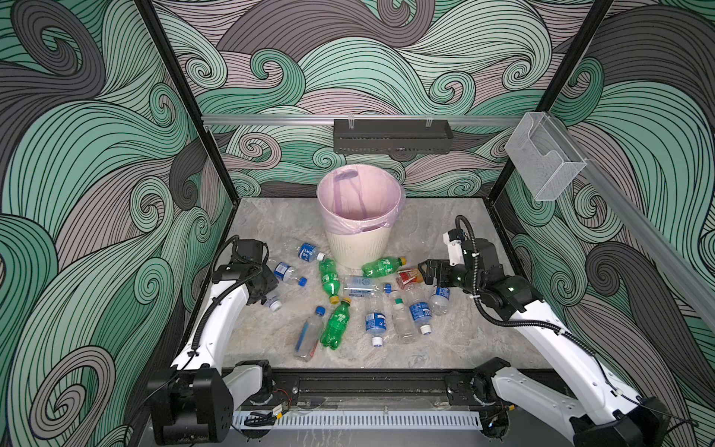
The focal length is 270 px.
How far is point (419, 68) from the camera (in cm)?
84.9
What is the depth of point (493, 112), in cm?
96.5
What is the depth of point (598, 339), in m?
0.748
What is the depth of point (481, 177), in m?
1.200
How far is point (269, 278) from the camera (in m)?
0.751
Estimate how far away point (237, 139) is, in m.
1.053
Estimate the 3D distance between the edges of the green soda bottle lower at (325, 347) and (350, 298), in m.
0.164
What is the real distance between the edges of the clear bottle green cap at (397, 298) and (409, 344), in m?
0.139
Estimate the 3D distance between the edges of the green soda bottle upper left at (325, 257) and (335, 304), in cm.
17.3
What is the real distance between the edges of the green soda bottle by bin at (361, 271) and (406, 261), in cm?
16.8
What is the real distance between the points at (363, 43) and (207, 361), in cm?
86.4
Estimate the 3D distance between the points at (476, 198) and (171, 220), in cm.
121.5
